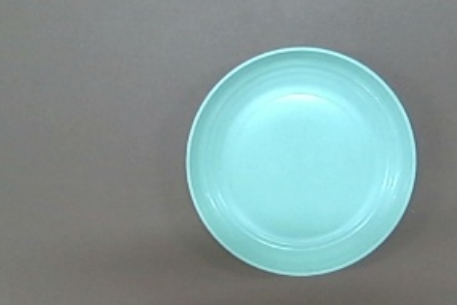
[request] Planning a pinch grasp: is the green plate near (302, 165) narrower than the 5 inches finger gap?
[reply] No.
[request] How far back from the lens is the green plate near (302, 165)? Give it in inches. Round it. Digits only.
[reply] 22
